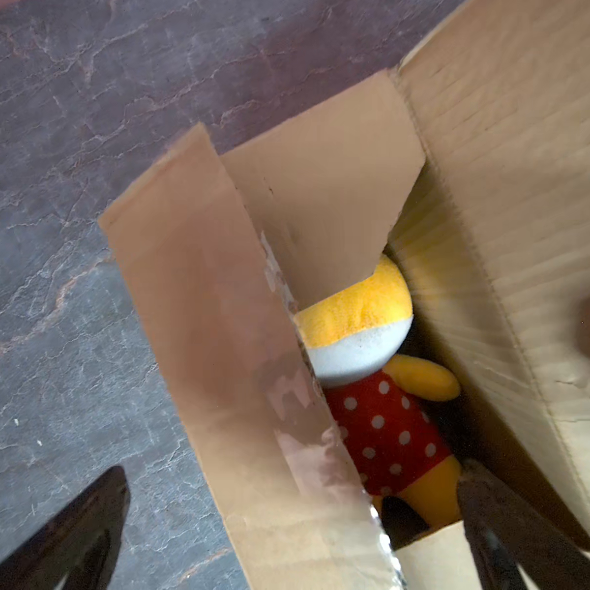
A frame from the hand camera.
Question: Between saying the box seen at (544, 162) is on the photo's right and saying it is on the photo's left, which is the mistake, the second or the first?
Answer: the second

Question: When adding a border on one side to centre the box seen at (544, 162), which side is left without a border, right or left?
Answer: left

